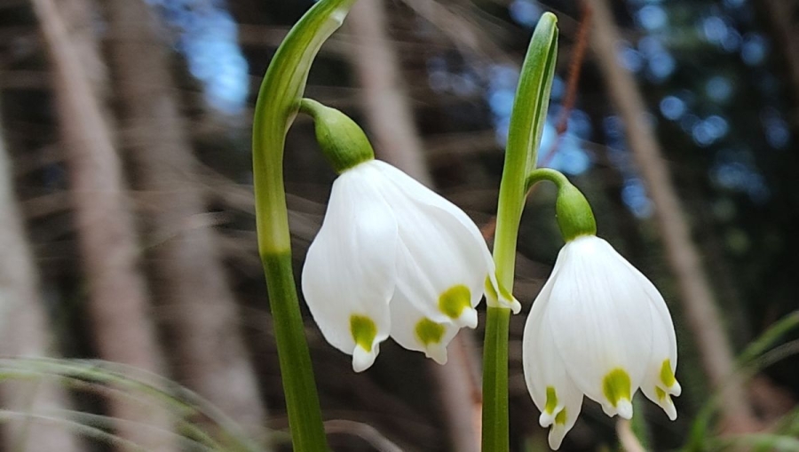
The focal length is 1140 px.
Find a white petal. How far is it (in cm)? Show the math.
Pixel: (353, 266)
Endpoints: (353, 368), (359, 165)
Apparent span = √((359 − 353)² + (368 − 165)²) = 203 px
Physical span ≈ 2.1 cm
Depth = focal length × physical span ÷ apparent span = 1140 × 2.1 ÷ 203 = 11.8 cm
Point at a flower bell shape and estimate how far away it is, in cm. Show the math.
Pixel: (391, 256)
Endpoints: (311, 101), (444, 360)
Apparent span = √((444 − 311)² + (360 − 101)²) = 291 px
Physical span ≈ 3.0 cm
Depth = focal length × physical span ÷ apparent span = 1140 × 3.0 ÷ 291 = 11.8 cm
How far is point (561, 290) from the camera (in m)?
0.12
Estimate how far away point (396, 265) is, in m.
0.12
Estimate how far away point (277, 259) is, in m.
0.12
